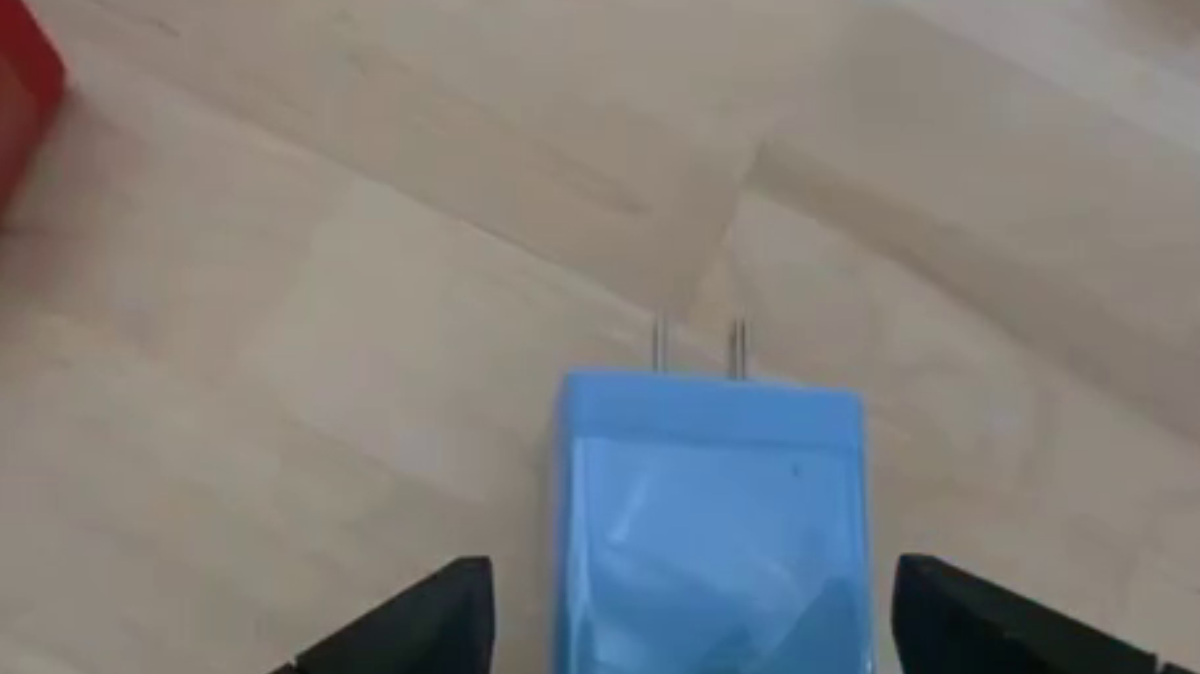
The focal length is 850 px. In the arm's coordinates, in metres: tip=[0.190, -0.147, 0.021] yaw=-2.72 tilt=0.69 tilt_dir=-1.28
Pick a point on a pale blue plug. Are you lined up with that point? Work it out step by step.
Pale blue plug: at (711, 577)
Going straight down, the gripper lands at: (683, 592)
Gap right in the picture ≈ 0.004 m
Gap up in the picture ≈ 0.002 m
Picture right, in the arm's axes = (cos(yaw), sin(yaw)) = (cos(-2.72), sin(-2.72)) = (-0.912, -0.409)
Picture up, in the arm's axes = (-sin(yaw), cos(yaw)) = (0.409, -0.912)
Move = gap right × picture right + gap up × picture up = 0.004 × (-0.912, -0.409) + 0.002 × (0.409, -0.912) = (-0.003, -0.003) m
New position = tip + move = (0.190, -0.147) + (-0.003, -0.003) = (0.187, -0.150) m
Distance to move = √((-0.003)² + (-0.003)²) = 0.004 m
Lined up (within 0.02 m)? 0.004 < 0.02, so yes
